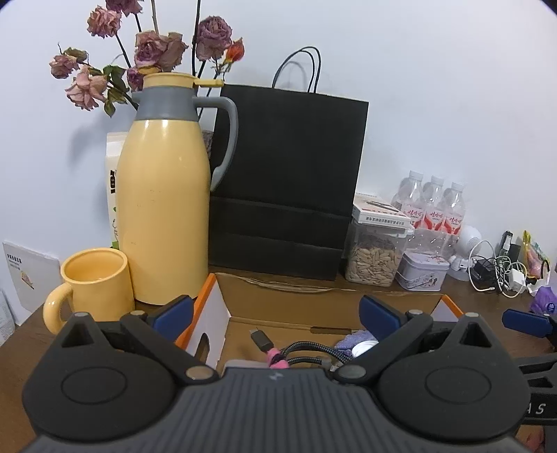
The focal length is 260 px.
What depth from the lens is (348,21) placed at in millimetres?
414

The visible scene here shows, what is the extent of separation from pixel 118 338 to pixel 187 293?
0.284 m

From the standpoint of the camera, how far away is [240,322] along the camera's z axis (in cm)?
32.8

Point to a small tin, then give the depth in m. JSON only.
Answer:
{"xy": [421, 272], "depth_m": 0.454}

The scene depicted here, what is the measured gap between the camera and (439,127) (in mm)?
485

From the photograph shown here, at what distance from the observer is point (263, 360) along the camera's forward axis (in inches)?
10.90

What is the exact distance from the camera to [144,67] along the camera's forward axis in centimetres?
27.9

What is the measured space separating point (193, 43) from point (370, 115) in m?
0.378

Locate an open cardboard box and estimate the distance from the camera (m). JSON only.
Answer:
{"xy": [313, 300], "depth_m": 0.318}

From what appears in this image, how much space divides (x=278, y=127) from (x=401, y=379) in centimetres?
41.6

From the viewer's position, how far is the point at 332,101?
1.254 ft

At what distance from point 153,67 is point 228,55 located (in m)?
0.118

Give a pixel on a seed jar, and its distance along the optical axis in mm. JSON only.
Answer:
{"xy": [374, 258], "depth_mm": 452}

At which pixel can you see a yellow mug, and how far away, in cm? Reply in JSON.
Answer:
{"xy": [94, 282], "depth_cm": 23.6}

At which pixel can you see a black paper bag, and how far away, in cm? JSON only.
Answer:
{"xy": [289, 181], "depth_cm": 43.3}

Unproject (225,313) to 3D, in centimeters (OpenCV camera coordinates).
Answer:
(-6.6, 10.2, 31.3)

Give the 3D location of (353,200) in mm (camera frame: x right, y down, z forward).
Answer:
(138, -57, 453)

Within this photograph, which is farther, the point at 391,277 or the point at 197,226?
the point at 391,277

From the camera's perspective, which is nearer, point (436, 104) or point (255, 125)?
point (255, 125)

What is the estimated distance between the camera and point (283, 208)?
445 mm

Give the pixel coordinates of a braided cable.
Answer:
[309, 345]

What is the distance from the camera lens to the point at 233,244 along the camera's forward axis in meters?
0.467
